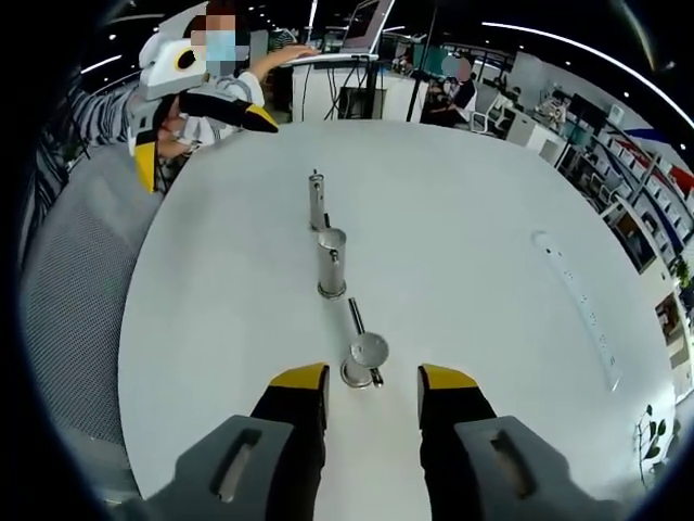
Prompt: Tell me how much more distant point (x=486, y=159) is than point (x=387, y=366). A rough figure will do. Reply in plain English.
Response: Roughly 11 inches.

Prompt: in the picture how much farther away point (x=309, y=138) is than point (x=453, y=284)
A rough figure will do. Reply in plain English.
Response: Something like 7 inches.

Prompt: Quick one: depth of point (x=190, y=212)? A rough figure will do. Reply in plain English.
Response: Maybe 10 inches.

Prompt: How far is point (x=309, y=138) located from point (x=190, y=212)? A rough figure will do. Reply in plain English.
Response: That's roughly 11 inches.

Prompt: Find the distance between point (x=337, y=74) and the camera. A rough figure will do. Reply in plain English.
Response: Looks like 55 inches.

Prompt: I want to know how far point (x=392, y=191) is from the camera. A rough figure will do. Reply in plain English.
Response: Roughly 12 inches from the viewpoint.

